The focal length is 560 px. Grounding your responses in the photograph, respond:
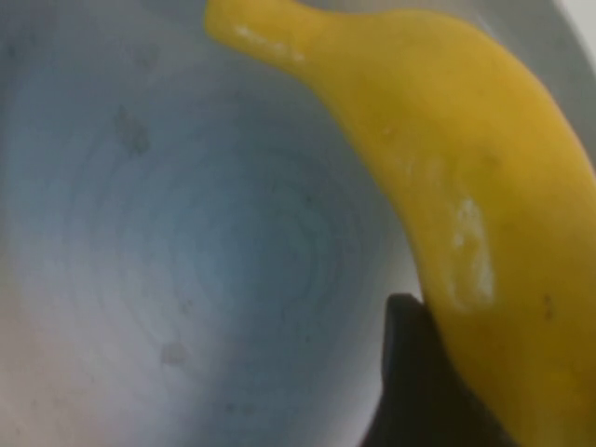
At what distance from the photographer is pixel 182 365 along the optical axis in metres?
0.185

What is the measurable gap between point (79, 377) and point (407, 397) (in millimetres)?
138

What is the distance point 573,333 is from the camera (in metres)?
0.102

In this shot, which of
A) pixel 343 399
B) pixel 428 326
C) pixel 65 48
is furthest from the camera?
pixel 343 399

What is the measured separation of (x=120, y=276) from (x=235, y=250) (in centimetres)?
3.7

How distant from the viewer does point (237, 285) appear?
0.594ft

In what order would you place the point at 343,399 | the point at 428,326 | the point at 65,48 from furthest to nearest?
1. the point at 343,399
2. the point at 65,48
3. the point at 428,326

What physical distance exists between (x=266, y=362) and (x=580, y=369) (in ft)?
0.347

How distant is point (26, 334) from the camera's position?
0.179 meters

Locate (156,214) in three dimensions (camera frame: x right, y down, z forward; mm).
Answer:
(-42, -5, 175)

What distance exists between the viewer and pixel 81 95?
167 mm

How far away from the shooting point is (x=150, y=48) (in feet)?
0.538

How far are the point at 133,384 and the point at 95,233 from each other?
5.2cm

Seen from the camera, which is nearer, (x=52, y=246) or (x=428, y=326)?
(x=428, y=326)

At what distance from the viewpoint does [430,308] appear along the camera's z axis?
0.384 ft

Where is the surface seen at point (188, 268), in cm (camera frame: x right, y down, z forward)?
(-3.3, 1.2, 17.9)

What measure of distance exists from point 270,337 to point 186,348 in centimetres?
2.8

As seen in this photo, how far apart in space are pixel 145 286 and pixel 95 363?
0.031 m

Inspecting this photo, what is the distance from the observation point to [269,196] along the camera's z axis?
175 millimetres

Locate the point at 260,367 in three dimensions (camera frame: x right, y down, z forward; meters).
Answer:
(-0.010, 0.046, 0.187)

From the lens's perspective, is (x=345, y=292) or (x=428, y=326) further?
(x=345, y=292)

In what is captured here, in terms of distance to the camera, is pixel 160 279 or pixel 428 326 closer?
pixel 428 326

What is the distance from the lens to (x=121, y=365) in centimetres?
18.4
